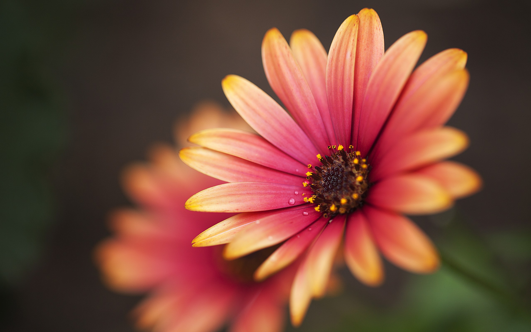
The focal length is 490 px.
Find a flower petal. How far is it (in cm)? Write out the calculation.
Pixel: (366, 60)
Opposite edges: (353, 144), (373, 10)
Span in the image = √((373 − 353)² + (144 − 10)²) = 135 px
Actual span ≈ 2.5 cm
Depth = focal length × actual span ÷ span in the image = 490 × 2.5 ÷ 135 = 9.1 cm
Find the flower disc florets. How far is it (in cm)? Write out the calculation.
Pixel: (339, 181)
Opposite edges: (324, 215), (352, 146)
Span in the image = √((352 − 324)² + (215 − 146)²) = 74 px
Actual span ≈ 1.6 cm
Depth = focal length × actual span ÷ span in the image = 490 × 1.6 ÷ 74 = 10.6 cm
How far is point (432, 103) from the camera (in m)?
0.082
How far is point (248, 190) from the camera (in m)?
0.095
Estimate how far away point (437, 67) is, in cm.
8.7
